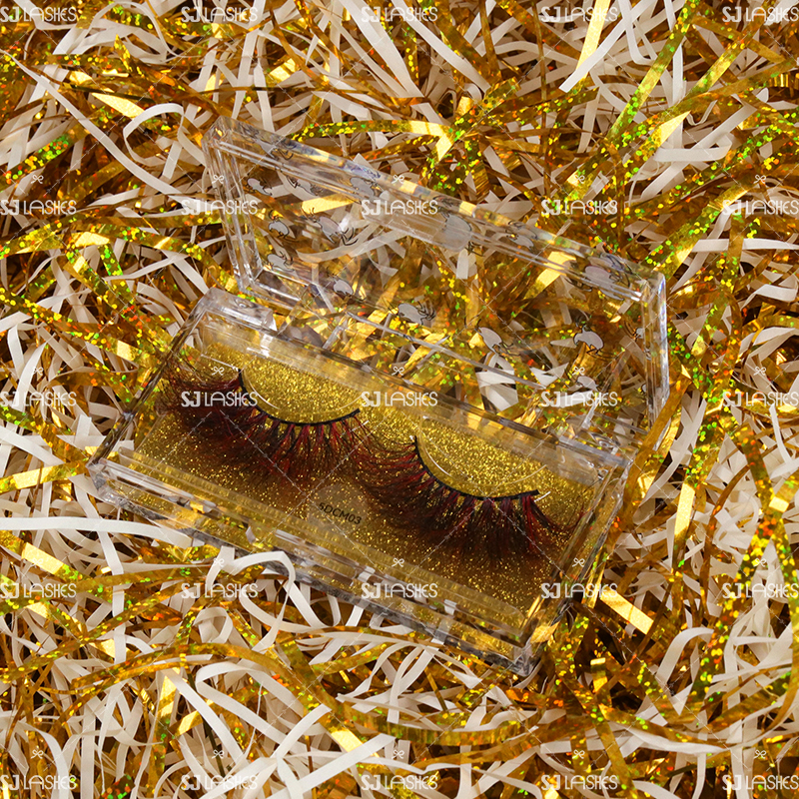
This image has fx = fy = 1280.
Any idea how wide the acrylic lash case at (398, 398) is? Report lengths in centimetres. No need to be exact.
10 cm
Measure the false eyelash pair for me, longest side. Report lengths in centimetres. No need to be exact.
9 cm
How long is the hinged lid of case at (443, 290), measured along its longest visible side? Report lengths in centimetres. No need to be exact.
11 cm
